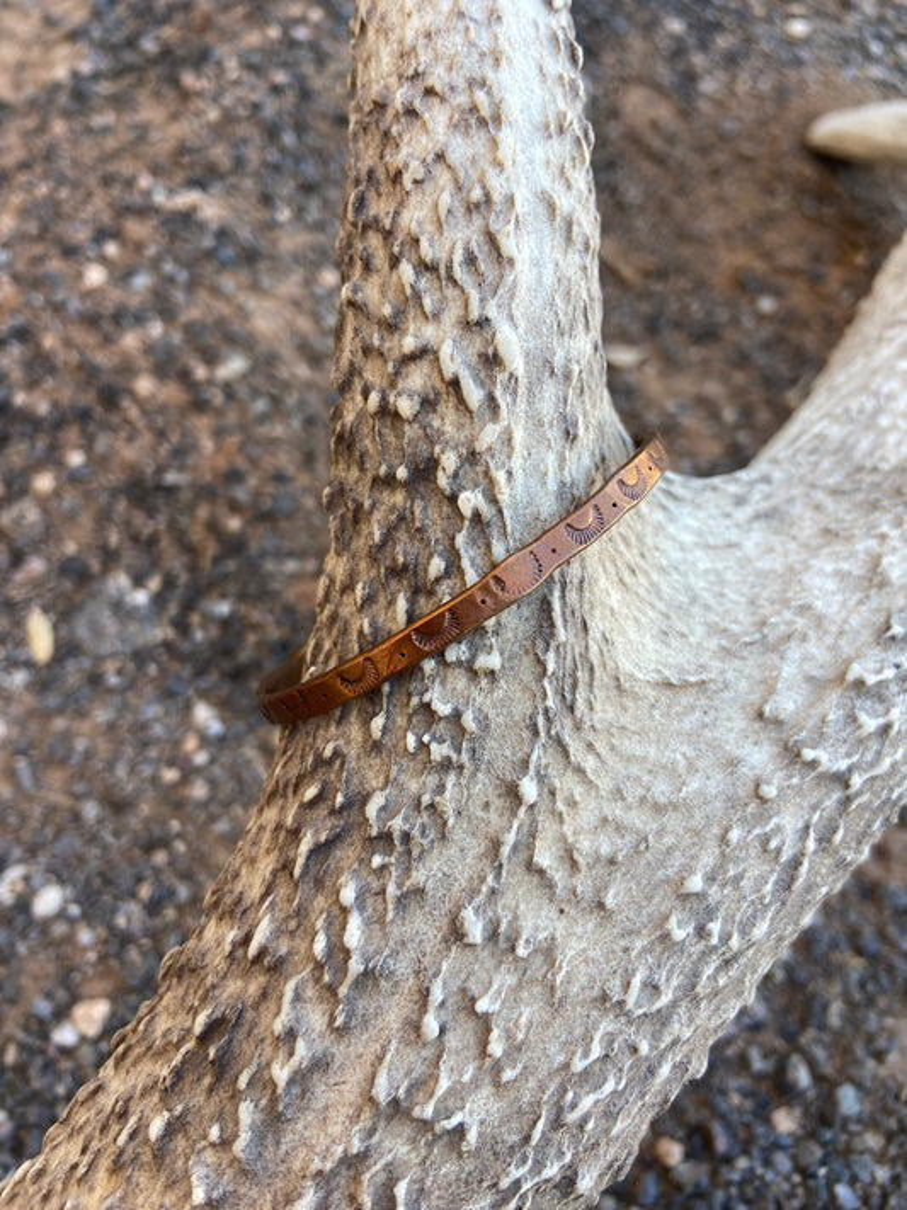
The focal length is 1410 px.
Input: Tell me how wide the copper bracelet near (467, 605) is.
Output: ~0.004m
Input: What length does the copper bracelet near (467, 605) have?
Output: ~0.060m
